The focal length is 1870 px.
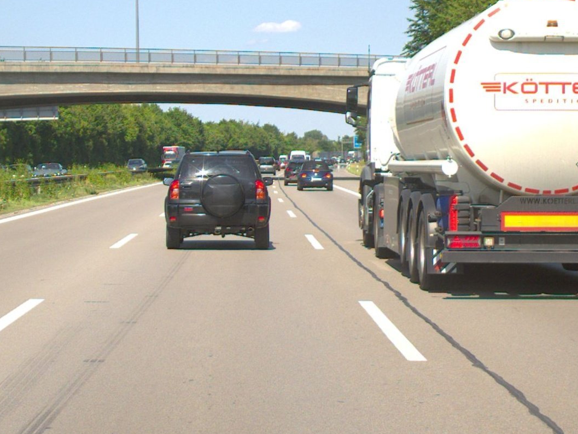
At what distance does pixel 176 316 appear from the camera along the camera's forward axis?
18.1 metres

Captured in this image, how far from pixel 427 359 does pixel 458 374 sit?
896mm

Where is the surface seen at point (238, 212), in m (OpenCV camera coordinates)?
(-0.81, -0.07, 29.70)

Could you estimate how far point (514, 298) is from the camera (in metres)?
20.3

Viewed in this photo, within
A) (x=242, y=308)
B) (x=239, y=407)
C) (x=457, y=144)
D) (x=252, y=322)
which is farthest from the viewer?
(x=457, y=144)

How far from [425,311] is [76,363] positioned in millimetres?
5722

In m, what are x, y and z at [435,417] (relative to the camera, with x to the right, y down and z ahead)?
(0.87, 1.18, 11.19)

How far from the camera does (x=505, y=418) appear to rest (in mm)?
11108

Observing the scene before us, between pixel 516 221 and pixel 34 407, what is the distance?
9018mm

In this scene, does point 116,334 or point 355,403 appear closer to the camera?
point 355,403

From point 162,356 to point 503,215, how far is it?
642cm

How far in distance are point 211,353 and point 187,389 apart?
2298mm

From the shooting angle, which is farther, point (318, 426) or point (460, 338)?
point (460, 338)

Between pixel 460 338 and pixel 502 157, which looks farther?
pixel 502 157

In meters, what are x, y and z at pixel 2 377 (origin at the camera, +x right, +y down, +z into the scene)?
(-1.98, 1.10, 12.96)

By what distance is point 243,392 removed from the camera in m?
12.3

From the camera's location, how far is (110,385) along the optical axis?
1253cm

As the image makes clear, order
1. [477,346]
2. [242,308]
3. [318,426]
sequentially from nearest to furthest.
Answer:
[318,426], [477,346], [242,308]

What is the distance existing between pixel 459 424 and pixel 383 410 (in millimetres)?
729

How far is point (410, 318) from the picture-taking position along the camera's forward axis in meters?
18.1

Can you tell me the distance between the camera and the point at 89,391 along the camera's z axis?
39.6 feet

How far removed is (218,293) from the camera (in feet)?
68.3

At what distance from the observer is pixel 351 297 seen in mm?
20609
